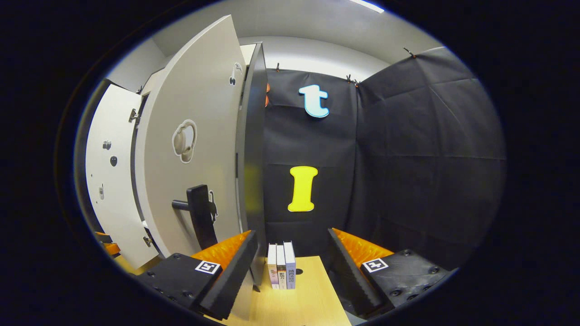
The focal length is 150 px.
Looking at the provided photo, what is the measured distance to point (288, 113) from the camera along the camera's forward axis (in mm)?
782

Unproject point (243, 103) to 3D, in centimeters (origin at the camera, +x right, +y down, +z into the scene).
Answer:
(-11.4, -17.2, 30.6)

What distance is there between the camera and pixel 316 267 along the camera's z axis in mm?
584

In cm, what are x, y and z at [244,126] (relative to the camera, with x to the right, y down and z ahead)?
(-10.6, -10.6, 31.0)

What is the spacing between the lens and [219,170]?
0.238 metres

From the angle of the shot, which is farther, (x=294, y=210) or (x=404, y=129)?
(x=294, y=210)

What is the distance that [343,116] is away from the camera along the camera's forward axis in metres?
0.842

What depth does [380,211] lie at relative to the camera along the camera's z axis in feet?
2.037

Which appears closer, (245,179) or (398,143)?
(245,179)

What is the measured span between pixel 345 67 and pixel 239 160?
1207 millimetres

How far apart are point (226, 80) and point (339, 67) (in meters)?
1.089

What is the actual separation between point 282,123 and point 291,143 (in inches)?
5.35

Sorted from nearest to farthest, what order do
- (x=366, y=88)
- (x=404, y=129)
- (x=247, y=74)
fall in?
(x=247, y=74) < (x=404, y=129) < (x=366, y=88)

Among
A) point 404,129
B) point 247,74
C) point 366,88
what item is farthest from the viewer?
point 366,88

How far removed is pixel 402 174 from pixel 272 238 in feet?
2.676

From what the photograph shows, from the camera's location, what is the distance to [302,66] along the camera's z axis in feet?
2.715

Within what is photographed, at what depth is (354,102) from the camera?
84.5 cm

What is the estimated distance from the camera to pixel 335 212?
856 millimetres

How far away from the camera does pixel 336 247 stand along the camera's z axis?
0.333 feet

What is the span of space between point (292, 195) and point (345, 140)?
0.504m

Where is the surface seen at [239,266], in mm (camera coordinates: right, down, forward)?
(-38, 83, 76)

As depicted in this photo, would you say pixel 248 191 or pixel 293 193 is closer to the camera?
pixel 248 191

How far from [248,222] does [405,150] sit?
0.683 metres
